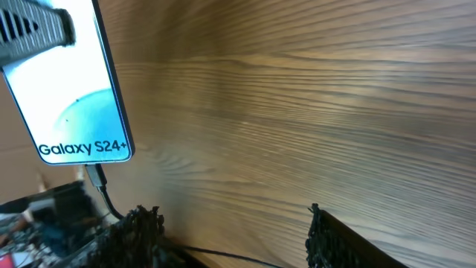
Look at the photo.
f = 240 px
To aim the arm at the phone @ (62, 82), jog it 118 millimetres left and 35 millimetres up.
